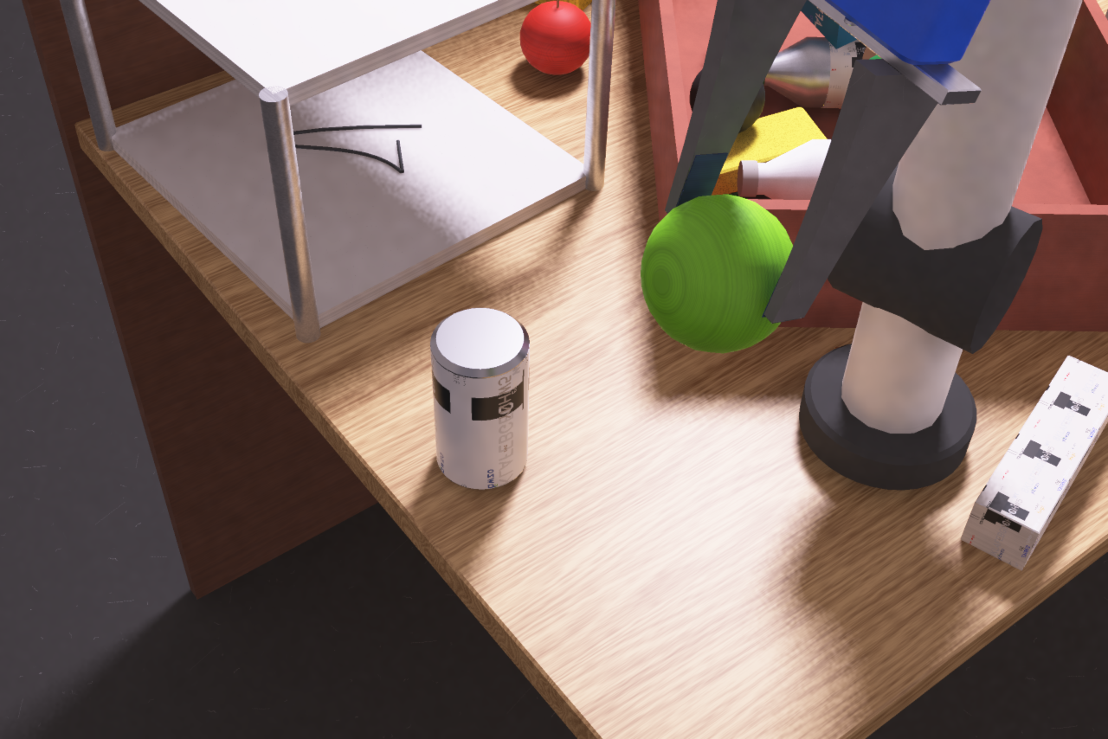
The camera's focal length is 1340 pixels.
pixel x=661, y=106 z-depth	116.3 centimetres.
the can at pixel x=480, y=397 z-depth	88.0 centimetres.
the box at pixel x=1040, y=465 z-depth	92.6 centimetres.
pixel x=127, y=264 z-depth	138.5 centimetres.
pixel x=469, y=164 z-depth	119.6 centimetres.
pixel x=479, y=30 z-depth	138.1 centimetres.
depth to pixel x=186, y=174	117.6 centimetres.
